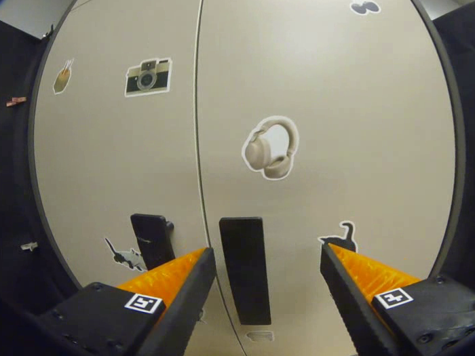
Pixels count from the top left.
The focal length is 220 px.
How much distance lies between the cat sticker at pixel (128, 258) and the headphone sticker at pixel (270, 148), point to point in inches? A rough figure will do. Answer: 8 in or so.
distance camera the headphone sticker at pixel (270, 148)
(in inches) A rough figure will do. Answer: It's about 7 in away.
